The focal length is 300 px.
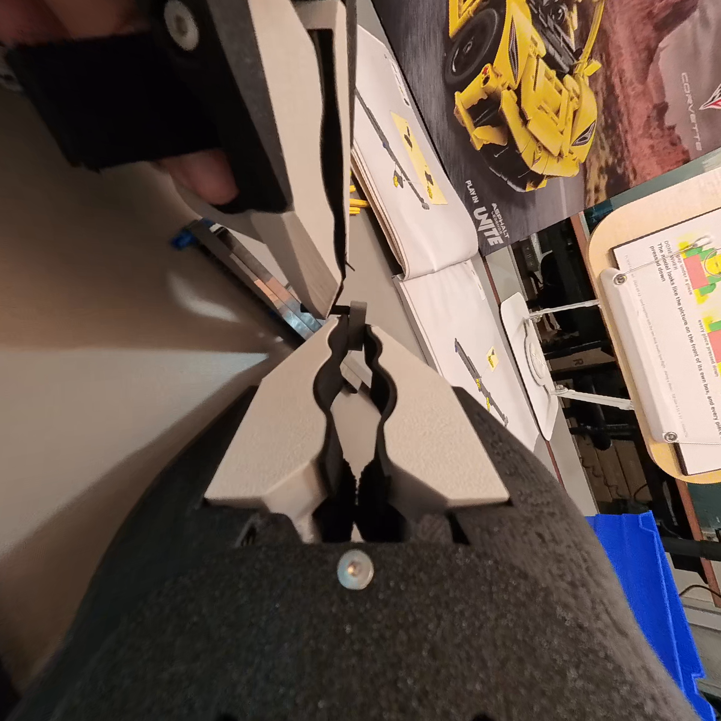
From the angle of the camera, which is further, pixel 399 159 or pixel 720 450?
pixel 720 450

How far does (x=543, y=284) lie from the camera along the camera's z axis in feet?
6.50

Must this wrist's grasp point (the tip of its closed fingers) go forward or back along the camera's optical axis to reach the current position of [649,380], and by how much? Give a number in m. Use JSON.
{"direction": "forward", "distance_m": 0.190}

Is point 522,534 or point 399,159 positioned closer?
point 522,534

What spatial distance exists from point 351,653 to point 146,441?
0.10m

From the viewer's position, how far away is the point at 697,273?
330 mm

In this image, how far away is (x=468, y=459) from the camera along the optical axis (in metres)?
0.07

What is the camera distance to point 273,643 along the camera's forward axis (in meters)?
0.04

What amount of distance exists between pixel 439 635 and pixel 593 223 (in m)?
2.15

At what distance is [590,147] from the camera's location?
0.33 meters

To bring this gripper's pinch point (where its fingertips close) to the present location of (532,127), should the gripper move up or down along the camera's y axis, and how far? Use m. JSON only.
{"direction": "up", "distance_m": 0.249}

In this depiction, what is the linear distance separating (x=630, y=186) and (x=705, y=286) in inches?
5.36

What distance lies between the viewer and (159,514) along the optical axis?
0.06m

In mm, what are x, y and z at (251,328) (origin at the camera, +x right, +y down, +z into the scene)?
(-53, -16, 147)

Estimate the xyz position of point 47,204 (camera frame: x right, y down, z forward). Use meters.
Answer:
(-0.106, -0.053, 0.102)

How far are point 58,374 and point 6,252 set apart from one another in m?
0.04

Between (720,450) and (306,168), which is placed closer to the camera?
(306,168)

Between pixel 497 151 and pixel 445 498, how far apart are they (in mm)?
443

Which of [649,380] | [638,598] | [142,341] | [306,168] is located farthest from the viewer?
[649,380]

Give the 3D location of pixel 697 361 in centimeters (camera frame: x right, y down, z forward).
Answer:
(38.0, 0.1, 34.1)

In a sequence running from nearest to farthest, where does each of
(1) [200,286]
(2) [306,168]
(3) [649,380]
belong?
1. (2) [306,168]
2. (1) [200,286]
3. (3) [649,380]

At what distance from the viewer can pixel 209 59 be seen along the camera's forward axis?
0.180 ft

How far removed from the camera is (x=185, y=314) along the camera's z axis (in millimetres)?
126

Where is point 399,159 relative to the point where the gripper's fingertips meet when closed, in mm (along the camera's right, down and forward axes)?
(40, -187, 152)

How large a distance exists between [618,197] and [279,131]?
210.7cm

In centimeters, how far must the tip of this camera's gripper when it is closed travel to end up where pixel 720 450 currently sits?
47.4

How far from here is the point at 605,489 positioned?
314.5 cm
